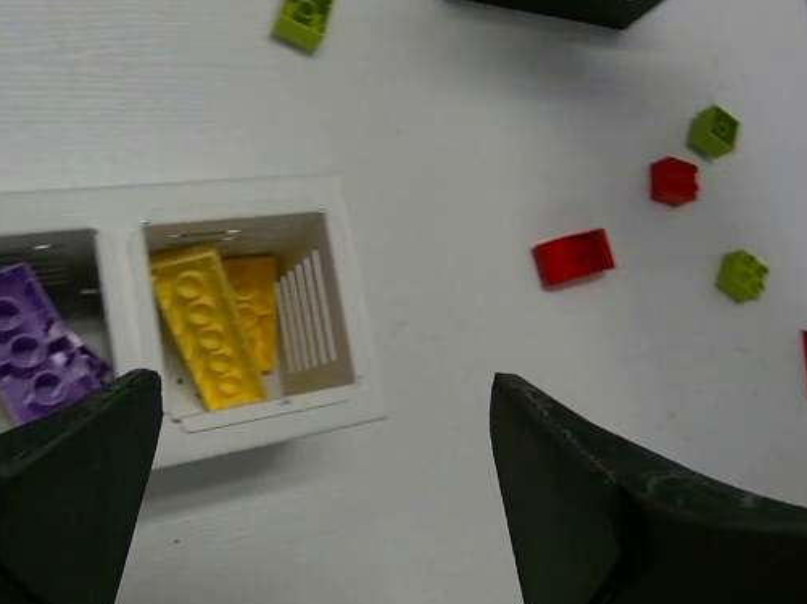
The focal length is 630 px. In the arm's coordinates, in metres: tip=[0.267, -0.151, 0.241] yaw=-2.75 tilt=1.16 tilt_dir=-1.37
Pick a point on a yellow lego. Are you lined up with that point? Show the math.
Yellow lego: pixel (190, 285)
Going straight down, the gripper lands at: (229, 412)
Offset right in the picture ≈ -0.010 m
Offset up in the picture ≈ 0.059 m
Picture right, in the arm's axes = (cos(yaw), sin(yaw)) = (cos(-2.75), sin(-2.75)) = (-0.924, -0.382)
Picture up, in the arm's axes = (-sin(yaw), cos(yaw)) = (0.382, -0.924)
Move = offset right × picture right + offset up × picture up = -0.010 × (-0.924, -0.382) + 0.059 × (0.382, -0.924) = (0.032, -0.051) m
Goal = tip + move = (0.267, -0.151) + (0.032, -0.051) = (0.299, -0.202) m
Distance to move = √(0.032² + (-0.051)²) = 0.060 m
Lined up (within 0.02 m)? 0.060 ≥ 0.02, so no
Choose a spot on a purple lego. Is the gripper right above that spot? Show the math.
Purple lego: pixel (0, 313)
Going straight down, the gripper lands at: (229, 412)
Offset right in the picture ≈ -0.083 m
Offset up in the picture ≈ 0.035 m
Picture right, in the arm's axes = (cos(yaw), sin(yaw)) = (cos(-2.75), sin(-2.75)) = (-0.924, -0.382)
Picture up, in the arm's axes = (-sin(yaw), cos(yaw)) = (0.382, -0.924)
Move = offset right × picture right + offset up × picture up = -0.083 × (-0.924, -0.382) + 0.035 × (0.382, -0.924) = (0.090, -0.001) m
Goal = tip + move = (0.267, -0.151) + (0.090, -0.001) = (0.357, -0.152) m
Distance to move = √(0.090² + (-0.001)²) = 0.090 m
Lined up (within 0.02 m)? 0.090 ≥ 0.02, so no
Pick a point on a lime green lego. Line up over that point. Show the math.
Lime green lego: pixel (302, 23)
Going straight down, the gripper lands at: (229, 412)
Offset right in the picture ≈ 0.059 m
Offset up in the picture ≈ 0.260 m
Picture right, in the arm's axes = (cos(yaw), sin(yaw)) = (cos(-2.75), sin(-2.75)) = (-0.924, -0.382)
Picture up, in the arm's axes = (-sin(yaw), cos(yaw)) = (0.382, -0.924)
Move = offset right × picture right + offset up × picture up = 0.059 × (-0.924, -0.382) + 0.260 × (0.382, -0.924) = (0.045, -0.263) m
Goal = tip + move = (0.267, -0.151) + (0.045, -0.263) = (0.312, -0.414) m
Distance to move = √(0.045² + (-0.263)²) = 0.267 m
Already lined up (within 0.02 m)? 0.267 ≥ 0.02, so no
